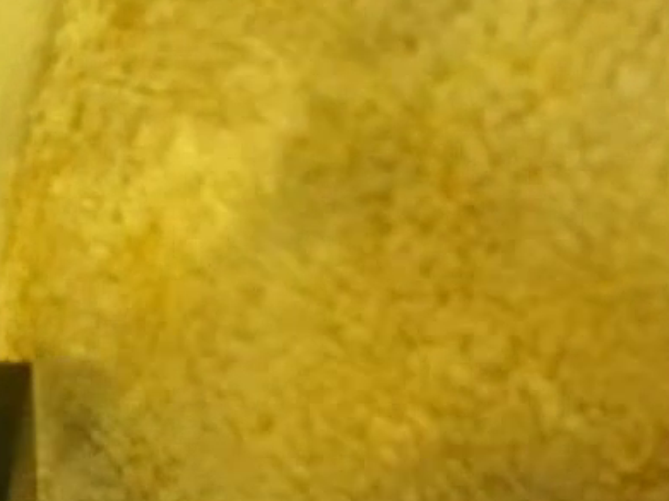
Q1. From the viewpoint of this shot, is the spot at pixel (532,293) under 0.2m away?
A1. yes

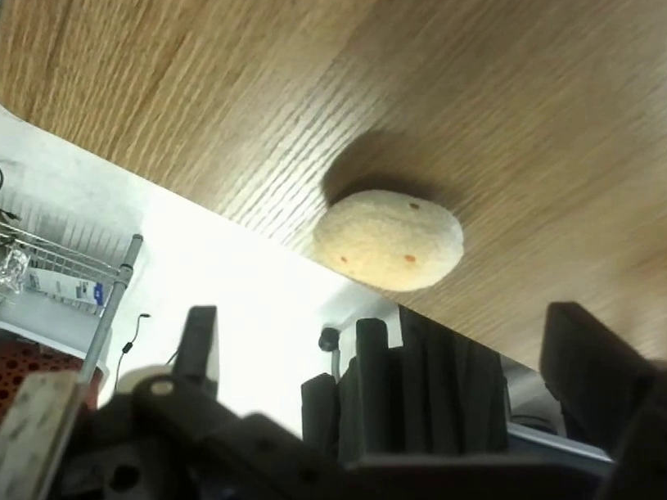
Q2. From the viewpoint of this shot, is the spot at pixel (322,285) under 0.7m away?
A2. no

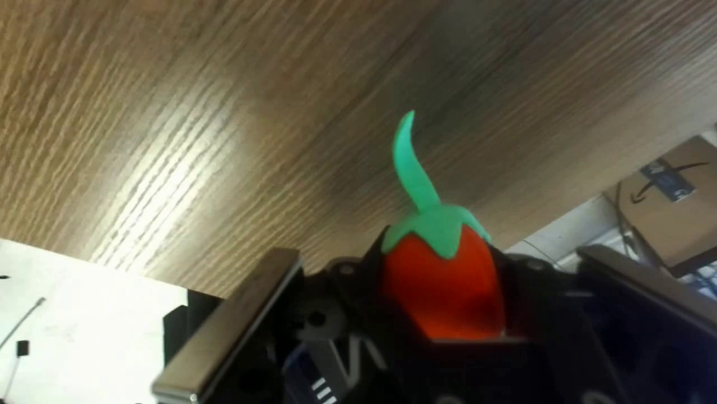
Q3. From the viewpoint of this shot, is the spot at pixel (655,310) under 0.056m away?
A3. no

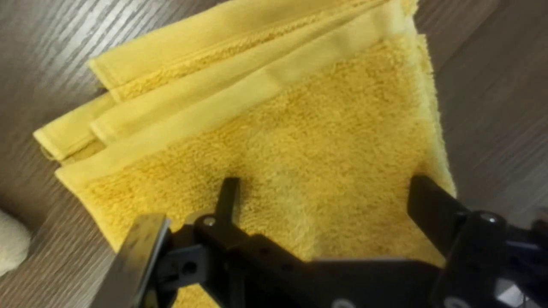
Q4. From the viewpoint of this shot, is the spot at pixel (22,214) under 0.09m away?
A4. no

